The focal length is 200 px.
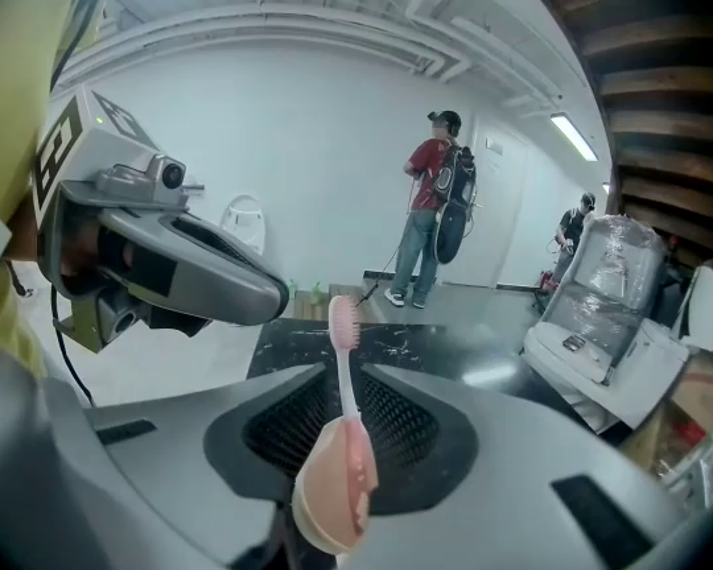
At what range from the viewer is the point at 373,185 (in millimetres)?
1797

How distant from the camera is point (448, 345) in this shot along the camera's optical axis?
0.343 meters

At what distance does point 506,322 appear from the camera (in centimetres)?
199.9

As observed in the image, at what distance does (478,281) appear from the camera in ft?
8.153

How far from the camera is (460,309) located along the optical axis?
2005 mm

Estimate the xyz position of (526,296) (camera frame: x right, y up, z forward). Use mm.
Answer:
(2689, -215, 2661)

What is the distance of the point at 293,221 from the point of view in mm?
1812

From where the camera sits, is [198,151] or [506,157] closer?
[198,151]

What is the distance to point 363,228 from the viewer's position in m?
1.959

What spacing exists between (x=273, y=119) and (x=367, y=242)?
4.987ft

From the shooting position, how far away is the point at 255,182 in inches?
62.93

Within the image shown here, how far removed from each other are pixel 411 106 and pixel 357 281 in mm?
1932

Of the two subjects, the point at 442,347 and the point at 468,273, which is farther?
the point at 468,273

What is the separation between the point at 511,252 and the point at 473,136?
5.306 feet

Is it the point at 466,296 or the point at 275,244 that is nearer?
the point at 275,244

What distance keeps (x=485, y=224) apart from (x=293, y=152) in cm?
229.5

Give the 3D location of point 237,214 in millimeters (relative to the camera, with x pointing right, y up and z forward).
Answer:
(-1072, 629, 1539)
